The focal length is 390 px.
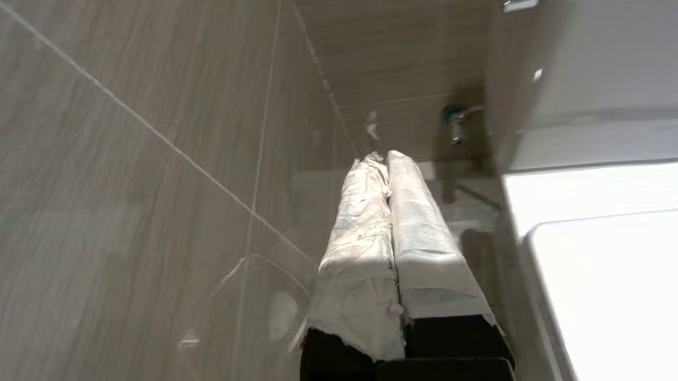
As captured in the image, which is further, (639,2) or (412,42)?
(412,42)

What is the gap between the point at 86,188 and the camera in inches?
8.15

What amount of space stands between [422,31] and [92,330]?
59.1 cm

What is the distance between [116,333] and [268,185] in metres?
0.260

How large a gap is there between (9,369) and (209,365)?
0.525 feet

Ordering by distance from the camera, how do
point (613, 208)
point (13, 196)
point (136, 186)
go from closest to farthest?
point (13, 196) → point (136, 186) → point (613, 208)

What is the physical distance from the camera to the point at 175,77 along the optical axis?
0.293m

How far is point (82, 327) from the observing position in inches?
7.72

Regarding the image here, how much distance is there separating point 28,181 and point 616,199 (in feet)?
1.817

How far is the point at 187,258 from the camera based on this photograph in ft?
0.950

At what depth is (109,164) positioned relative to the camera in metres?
0.223

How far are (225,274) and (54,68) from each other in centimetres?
20.5

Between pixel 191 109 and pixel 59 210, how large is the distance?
14.4 cm

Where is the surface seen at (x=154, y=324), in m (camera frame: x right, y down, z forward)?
(-0.117, 0.085, 0.248)

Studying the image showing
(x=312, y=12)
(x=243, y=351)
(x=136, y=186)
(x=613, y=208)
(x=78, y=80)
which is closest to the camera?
(x=78, y=80)

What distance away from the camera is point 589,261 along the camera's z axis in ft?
1.411

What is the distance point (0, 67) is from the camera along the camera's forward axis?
0.553 feet

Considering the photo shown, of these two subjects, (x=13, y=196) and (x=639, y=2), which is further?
(x=639, y=2)

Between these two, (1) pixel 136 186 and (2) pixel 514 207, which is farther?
(2) pixel 514 207

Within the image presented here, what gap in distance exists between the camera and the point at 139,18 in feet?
0.851

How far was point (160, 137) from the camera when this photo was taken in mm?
272

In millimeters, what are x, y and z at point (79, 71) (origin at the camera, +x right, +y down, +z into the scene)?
(-138, -63, 208)

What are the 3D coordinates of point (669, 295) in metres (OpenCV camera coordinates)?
(0.346, 0.110, 0.399)
